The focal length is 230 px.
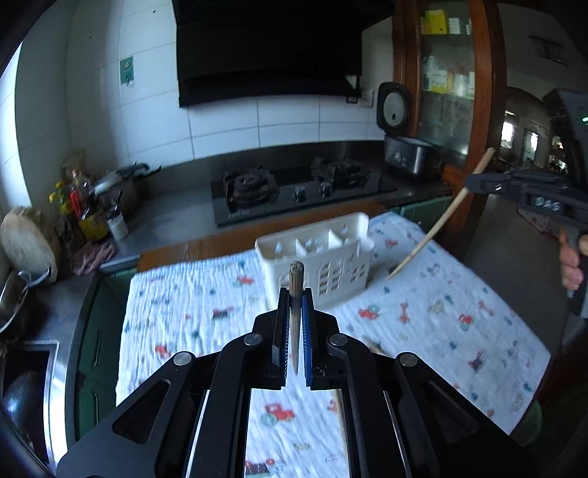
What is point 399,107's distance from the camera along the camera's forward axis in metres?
1.021

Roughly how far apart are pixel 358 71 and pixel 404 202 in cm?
71.6

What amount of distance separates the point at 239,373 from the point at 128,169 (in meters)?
0.977

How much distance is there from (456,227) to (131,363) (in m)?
1.399

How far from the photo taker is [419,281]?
436 mm

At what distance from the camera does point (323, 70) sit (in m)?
0.855

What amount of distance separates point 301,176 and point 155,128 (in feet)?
2.409

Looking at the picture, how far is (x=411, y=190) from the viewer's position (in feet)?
2.971

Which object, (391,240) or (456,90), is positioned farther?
(456,90)

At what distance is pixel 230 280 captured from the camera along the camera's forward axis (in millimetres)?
462

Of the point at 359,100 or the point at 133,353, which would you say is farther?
the point at 359,100

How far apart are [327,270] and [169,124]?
96.7cm

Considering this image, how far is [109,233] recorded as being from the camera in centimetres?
63.2

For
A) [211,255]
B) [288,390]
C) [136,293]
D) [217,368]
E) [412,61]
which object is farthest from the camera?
[412,61]

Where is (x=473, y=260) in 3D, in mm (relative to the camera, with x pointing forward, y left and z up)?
(1300, -1305, -168)

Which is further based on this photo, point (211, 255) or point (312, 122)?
point (312, 122)

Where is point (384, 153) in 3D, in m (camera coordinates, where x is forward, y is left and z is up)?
(1.067, -0.461, 0.439)

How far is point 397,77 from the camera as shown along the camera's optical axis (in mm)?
1033

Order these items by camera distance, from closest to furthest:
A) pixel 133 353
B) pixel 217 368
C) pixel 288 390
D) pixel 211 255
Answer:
pixel 217 368 < pixel 288 390 < pixel 133 353 < pixel 211 255

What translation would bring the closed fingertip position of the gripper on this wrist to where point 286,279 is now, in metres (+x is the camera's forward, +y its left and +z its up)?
(0.188, 0.014, -0.025)

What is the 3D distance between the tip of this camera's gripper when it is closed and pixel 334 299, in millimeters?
278

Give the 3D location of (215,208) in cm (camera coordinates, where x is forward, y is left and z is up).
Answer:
(76.8, 28.8, 10.2)

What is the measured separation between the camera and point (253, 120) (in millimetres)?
965

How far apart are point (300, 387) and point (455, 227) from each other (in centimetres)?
116.1

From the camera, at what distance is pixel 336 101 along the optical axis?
41.30 inches

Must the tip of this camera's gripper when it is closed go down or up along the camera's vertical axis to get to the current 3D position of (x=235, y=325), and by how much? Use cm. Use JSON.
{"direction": "down", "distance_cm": 12.0}

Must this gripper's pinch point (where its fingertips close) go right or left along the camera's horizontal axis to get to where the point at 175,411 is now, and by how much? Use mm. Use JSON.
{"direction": "left", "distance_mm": 33}
